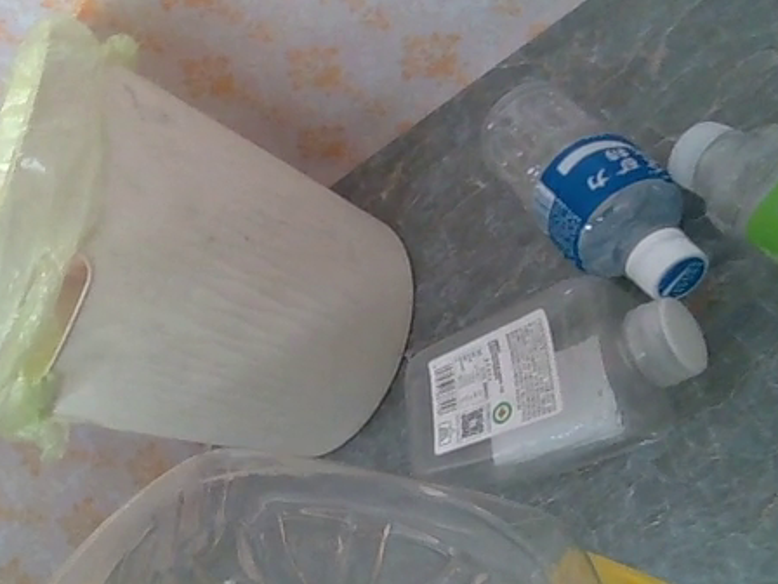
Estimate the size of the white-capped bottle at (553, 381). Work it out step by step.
Actual size ≈ 16.4 cm
Opposite edges: (410, 439), (697, 324)
Size in pixels = √((697 − 410)² + (439 − 324)²) = 309 px
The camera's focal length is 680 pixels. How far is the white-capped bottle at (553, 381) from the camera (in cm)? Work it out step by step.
Distance from the camera = focal length × actual size ÷ size in pixels = 680 × 16.4 ÷ 309 = 36.1 cm
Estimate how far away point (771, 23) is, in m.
0.353
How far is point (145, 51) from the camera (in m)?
0.559
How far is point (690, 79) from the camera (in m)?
0.383
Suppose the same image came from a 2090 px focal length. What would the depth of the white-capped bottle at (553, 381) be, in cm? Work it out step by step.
Distance from the camera = focal length × actual size ÷ size in pixels = 2090 × 16.4 ÷ 309 = 110.9 cm
